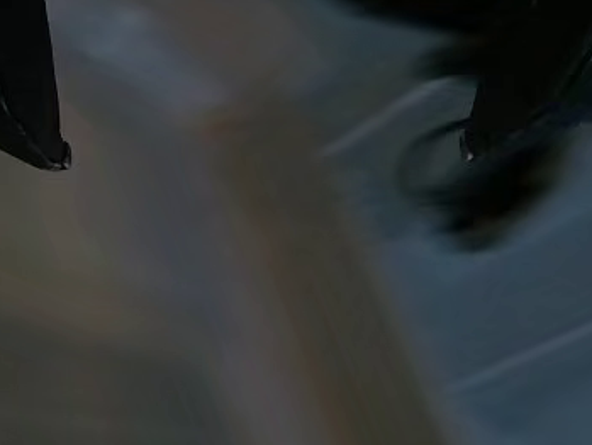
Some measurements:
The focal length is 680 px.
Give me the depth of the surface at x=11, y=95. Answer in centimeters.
8.3 centimeters, roughly.

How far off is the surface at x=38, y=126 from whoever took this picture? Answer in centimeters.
I'd estimate 9.3 centimeters.

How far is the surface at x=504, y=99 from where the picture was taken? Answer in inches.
Looks like 3.9 inches.

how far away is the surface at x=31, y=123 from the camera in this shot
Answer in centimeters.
Looks like 9.1 centimeters.

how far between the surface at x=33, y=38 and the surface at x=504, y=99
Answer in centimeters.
Somewhere around 6.5 centimeters.

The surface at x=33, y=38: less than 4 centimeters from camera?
no

